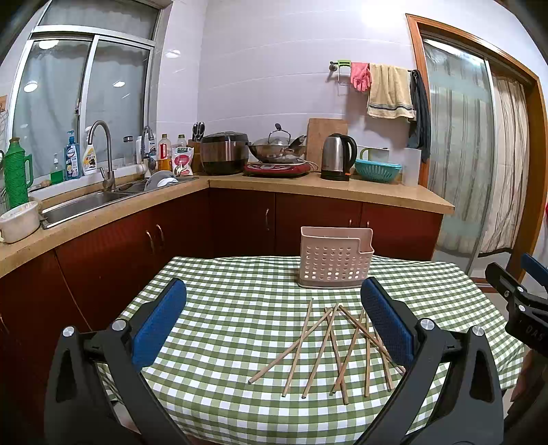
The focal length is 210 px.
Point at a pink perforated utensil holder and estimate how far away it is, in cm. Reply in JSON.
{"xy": [335, 256], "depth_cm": 48.2}
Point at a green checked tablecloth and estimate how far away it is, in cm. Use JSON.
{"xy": [239, 308], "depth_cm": 44.4}
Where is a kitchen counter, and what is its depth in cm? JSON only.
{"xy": [325, 188], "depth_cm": 81.0}
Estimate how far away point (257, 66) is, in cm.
125.8
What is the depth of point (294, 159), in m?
1.090
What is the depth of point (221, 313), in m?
0.427
